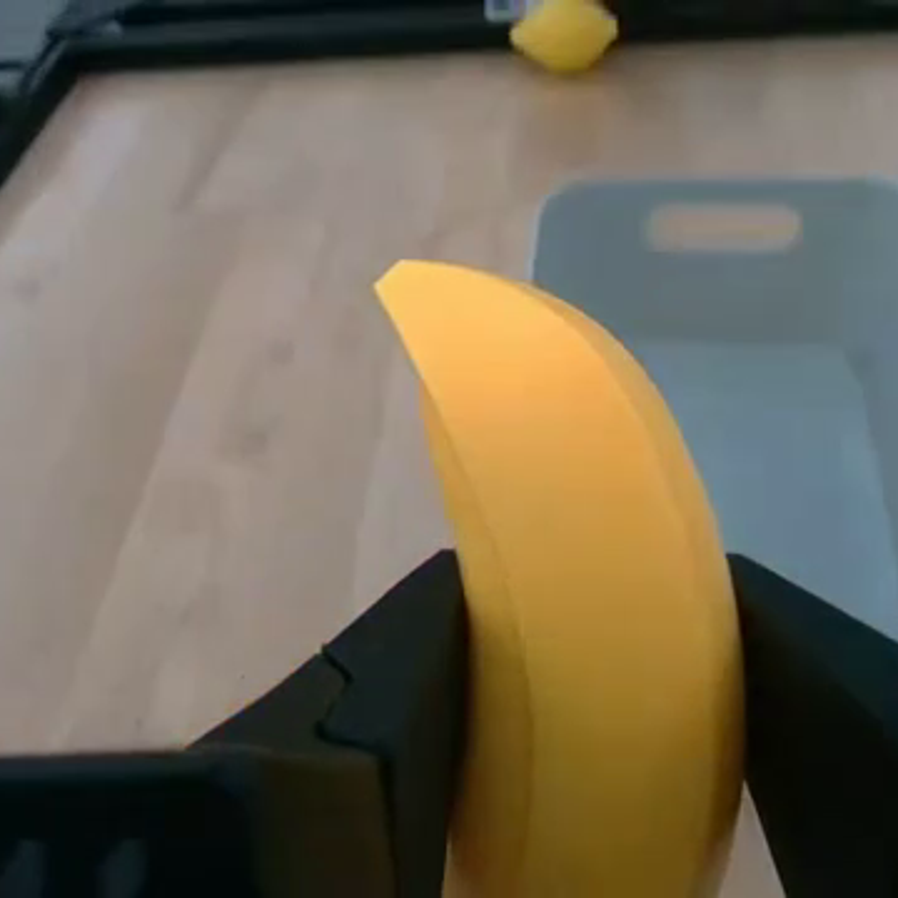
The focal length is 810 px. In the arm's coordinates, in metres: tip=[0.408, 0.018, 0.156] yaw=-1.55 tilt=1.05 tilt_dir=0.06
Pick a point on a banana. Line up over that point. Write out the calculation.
Banana: at (574, 562)
Spot straight below the gripper: (605, 597)
Offset right in the image ≈ -0.004 m
Offset up in the image ≈ -0.010 m, after correcting for the viewing angle (in raw pixels, the point is above the landing spot)
Image right, in the arm's axes = (cos(yaw), sin(yaw)) = (cos(-1.55), sin(-1.55)) = (0.021, -1.000)
Image up, in the arm's axes = (-sin(yaw), cos(yaw)) = (1.000, 0.021)
Move = offset right × image right + offset up × image up = -0.004 × (0.021, -1.000) + (-0.010) × (1.000, 0.021) = (-0.010, 0.004) m
New position = tip + move = (0.408, 0.018) + (-0.010, 0.004) = (0.398, 0.022) m
Distance to move = √((-0.010)² + 0.004²) = 0.011 m
Lined up before moving (within 0.02 m)? 0.011 < 0.02, so yes
